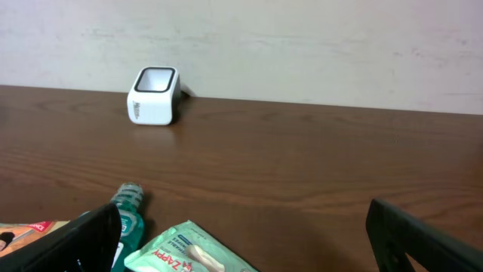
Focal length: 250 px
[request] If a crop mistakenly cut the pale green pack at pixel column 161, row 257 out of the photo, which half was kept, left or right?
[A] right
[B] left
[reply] A
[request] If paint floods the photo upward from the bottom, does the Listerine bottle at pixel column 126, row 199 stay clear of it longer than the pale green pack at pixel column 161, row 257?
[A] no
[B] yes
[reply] B
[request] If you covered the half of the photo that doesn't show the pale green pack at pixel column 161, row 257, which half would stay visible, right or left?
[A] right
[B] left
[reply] B
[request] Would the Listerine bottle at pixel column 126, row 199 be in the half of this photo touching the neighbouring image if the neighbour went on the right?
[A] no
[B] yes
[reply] A
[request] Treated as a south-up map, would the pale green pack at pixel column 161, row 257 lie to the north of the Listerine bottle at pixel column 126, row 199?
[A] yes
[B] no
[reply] A
